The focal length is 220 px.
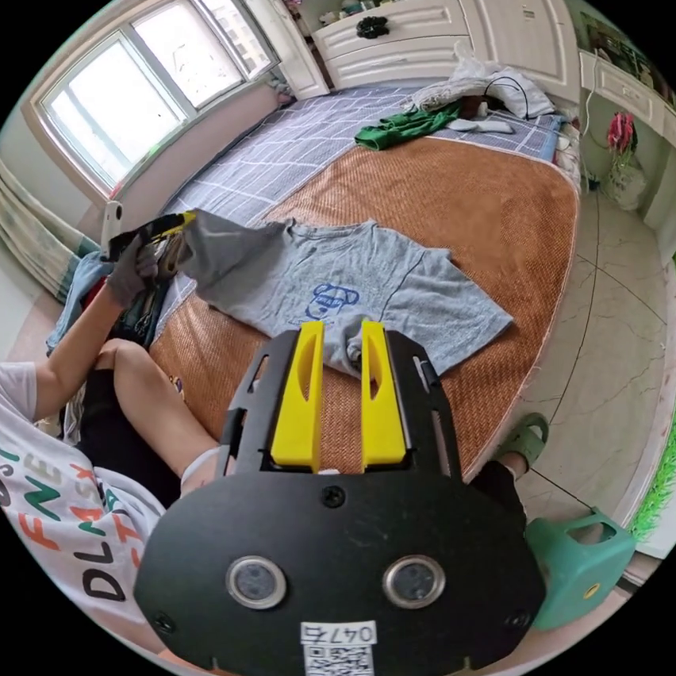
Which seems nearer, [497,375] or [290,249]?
[497,375]

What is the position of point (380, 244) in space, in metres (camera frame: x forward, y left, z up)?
(0.378, -0.076, 0.169)

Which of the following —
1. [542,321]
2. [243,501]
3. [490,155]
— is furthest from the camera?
[490,155]

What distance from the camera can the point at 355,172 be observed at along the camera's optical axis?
555mm

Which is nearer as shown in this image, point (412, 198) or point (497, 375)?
point (497, 375)

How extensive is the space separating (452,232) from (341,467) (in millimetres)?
429

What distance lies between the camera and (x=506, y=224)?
0.316 m

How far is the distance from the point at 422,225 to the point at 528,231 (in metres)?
0.214

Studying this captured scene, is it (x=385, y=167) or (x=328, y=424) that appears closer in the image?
(x=328, y=424)

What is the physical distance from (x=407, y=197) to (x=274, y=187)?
538 mm

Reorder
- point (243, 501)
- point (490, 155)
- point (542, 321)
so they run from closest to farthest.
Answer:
point (243, 501)
point (542, 321)
point (490, 155)

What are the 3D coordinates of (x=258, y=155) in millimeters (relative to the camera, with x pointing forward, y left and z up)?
(1014, 496, 1078)

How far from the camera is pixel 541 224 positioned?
0.934 feet

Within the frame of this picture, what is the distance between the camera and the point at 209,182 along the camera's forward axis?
1168mm

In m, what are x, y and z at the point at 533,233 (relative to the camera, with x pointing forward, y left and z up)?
(0.285, -0.362, 0.191)

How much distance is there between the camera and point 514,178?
13.37 inches

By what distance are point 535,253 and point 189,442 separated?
27.44 inches

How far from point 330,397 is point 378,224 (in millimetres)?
355

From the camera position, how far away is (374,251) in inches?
15.06

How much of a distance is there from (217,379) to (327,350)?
0.263m

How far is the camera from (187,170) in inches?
54.37

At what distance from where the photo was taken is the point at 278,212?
59.8 centimetres

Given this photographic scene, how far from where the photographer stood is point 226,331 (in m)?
0.455
